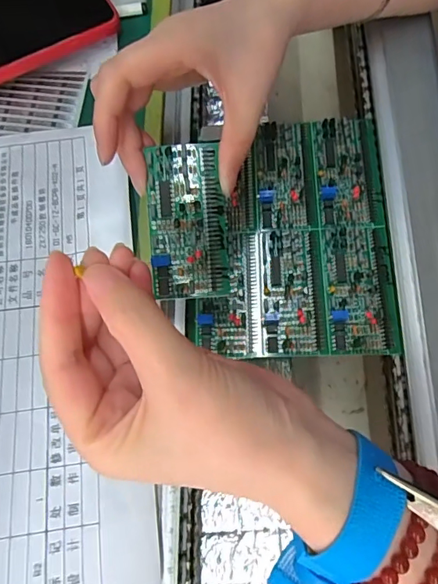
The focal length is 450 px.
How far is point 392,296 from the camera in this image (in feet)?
0.92

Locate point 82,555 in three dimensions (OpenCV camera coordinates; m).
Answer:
(-0.068, 0.131, 0.225)

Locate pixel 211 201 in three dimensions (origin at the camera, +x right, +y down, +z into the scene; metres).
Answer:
(-0.004, -0.049, 0.247)

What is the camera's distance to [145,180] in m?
0.24

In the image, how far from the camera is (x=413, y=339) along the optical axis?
270 mm

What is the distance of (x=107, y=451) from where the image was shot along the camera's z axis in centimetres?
16.1

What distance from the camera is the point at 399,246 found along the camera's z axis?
0.28 m

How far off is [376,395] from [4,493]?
0.26 meters

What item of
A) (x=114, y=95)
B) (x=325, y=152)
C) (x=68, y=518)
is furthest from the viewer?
(x=325, y=152)

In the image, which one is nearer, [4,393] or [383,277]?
[4,393]

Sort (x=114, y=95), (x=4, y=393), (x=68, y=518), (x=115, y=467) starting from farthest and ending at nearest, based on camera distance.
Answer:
(x=4, y=393)
(x=68, y=518)
(x=114, y=95)
(x=115, y=467)

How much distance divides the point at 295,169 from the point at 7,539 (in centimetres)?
27.4

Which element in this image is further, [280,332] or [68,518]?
[280,332]

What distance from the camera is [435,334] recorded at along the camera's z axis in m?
0.27

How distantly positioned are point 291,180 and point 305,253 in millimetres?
54

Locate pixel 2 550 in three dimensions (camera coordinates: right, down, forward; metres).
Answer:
(-0.106, 0.127, 0.223)

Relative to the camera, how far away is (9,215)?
0.30m

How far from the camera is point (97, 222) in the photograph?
295mm

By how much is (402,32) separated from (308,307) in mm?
215

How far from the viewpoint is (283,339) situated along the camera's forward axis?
277 mm

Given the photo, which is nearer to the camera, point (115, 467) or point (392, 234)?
point (115, 467)
